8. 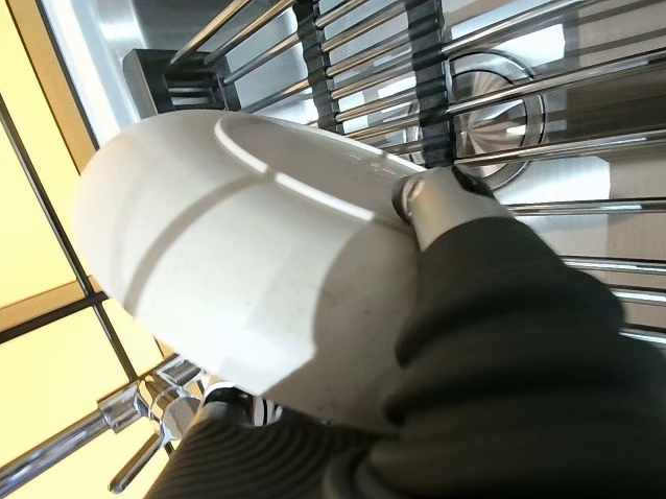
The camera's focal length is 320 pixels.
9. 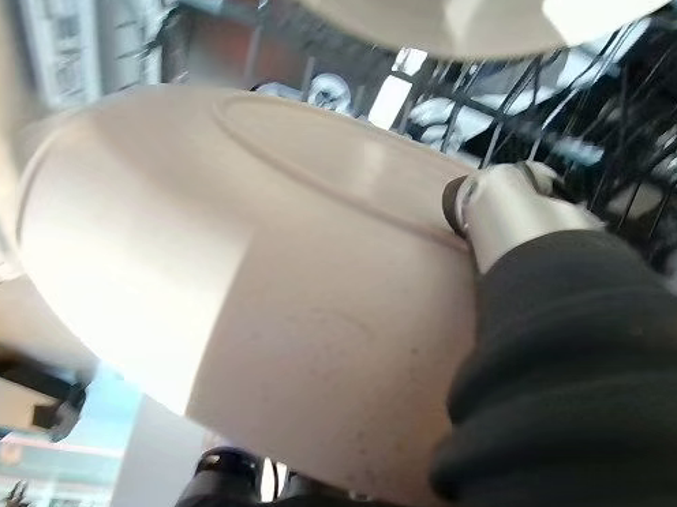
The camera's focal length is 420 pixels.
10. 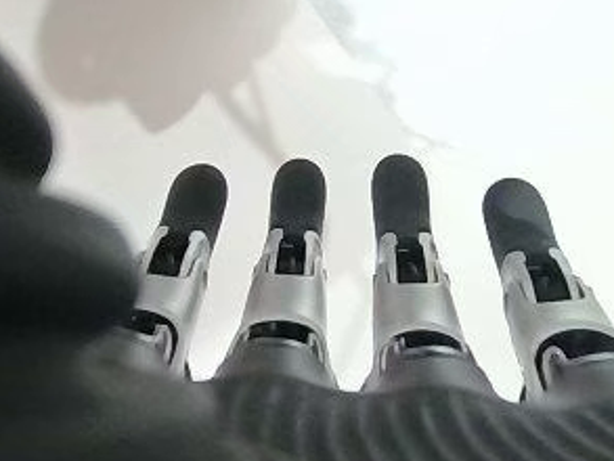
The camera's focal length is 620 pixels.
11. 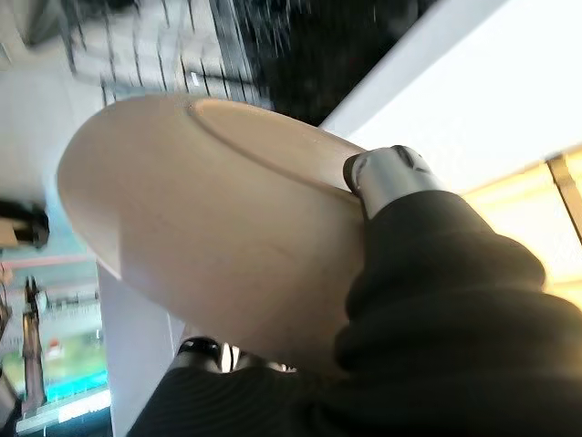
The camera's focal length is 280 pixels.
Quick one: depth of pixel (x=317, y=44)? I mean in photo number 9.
252 mm.

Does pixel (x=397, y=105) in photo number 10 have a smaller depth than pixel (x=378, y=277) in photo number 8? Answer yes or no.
No.

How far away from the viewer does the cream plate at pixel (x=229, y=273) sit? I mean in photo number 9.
83 mm.

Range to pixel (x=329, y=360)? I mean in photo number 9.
78 mm.

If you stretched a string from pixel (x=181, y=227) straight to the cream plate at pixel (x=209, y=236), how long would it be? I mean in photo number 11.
9 mm.

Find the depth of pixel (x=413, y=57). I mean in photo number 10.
582 mm.

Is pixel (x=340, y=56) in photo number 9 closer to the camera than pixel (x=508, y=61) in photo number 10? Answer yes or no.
Yes.

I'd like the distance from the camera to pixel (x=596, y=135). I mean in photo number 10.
602 mm.

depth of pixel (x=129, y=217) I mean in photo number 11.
85 mm.

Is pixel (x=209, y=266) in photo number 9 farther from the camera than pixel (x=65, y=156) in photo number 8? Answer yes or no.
No.

